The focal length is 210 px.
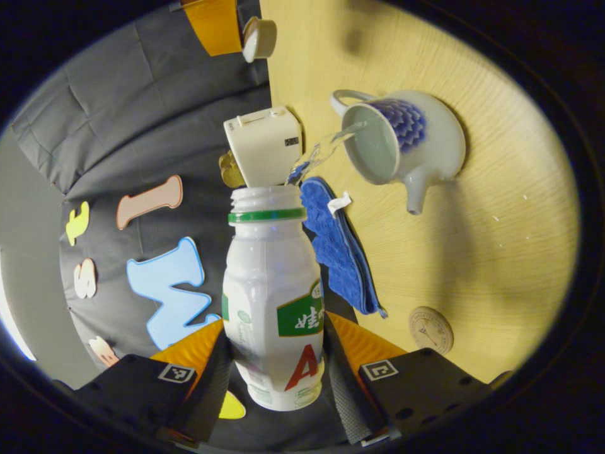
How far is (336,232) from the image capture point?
0.385 m

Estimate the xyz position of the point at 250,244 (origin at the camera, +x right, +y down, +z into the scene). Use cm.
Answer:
(-2.4, 0.9, 9.0)

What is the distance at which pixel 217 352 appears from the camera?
83 mm

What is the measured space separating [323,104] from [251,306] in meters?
0.347

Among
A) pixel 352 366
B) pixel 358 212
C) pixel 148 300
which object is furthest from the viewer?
pixel 148 300

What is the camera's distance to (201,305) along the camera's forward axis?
48.0 centimetres

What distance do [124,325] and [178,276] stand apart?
13.99 inches

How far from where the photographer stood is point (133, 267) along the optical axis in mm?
479

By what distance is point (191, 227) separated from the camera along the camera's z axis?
0.543m

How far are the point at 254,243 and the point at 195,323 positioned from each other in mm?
561

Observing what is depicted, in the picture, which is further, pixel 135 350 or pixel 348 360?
pixel 135 350

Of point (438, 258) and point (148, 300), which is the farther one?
point (148, 300)

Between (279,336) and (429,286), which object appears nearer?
(279,336)

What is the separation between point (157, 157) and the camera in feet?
1.880

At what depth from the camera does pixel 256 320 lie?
8.4cm

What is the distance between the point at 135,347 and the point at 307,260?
802 mm

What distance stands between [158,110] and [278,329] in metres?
0.641

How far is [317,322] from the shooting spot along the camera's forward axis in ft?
0.314

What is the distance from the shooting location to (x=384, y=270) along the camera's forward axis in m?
0.320

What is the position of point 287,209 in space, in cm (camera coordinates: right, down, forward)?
(-0.7, -0.9, 9.2)

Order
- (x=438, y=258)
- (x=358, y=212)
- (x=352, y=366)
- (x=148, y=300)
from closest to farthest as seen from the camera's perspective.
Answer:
1. (x=352, y=366)
2. (x=438, y=258)
3. (x=358, y=212)
4. (x=148, y=300)

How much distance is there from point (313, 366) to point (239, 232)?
101 mm

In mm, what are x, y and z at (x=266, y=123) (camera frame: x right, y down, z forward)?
(-73, -264, 393)
